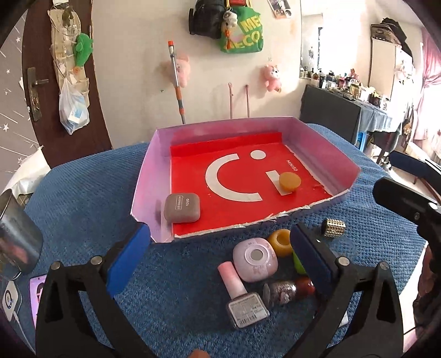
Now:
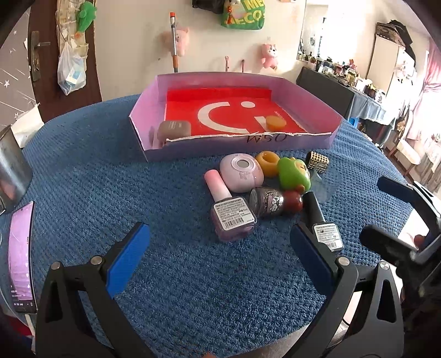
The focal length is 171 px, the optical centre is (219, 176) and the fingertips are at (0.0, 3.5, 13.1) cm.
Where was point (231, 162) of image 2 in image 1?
[245, 254]
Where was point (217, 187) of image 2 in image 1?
[232, 284]
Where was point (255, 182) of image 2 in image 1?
[269, 273]
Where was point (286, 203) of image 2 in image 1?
[299, 292]
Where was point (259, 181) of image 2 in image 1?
[272, 271]
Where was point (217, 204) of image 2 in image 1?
[232, 303]
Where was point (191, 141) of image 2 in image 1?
[202, 235]
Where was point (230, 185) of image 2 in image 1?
[244, 278]
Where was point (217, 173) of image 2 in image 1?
[231, 266]
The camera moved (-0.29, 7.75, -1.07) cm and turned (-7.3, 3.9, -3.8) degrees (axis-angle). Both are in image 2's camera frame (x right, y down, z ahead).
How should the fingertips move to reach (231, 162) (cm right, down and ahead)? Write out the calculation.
Match in image 1: (245, 254)
Lens distortion: too large to triangulate
Depth by eye ~ 18.7 cm
Right of the camera = (x - centre x) * depth / focal length = (231 - 219) * 18.7 / 171 = 1.3 cm
Down from the camera = (y - centre y) * depth / focal length = (162 - 176) * 18.7 / 171 = -1.5 cm
Offset = (right, down, depth) - fingertips = (1.3, -1.5, 18.7) - (0.0, 3.5, 13.1) = (1.3, -5.0, 5.6) cm
Between the fingers? no
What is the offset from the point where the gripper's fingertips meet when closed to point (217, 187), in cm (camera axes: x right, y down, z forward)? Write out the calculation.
Match in image 1: (232, 284)
Lens distortion: too large to triangulate
Depth by eye ~ 17.1 cm
Right of the camera = (x - centre x) * depth / focal length = (217 - 219) * 17.1 / 171 = -0.2 cm
Down from the camera = (y - centre y) * depth / focal length = (187 - 176) * 17.1 / 171 = 1.1 cm
Offset = (right, down, depth) - fingertips = (-0.2, 1.1, 17.1) - (0.0, 3.5, 13.1) = (-0.2, -2.4, 4.0) cm
Between the fingers? no
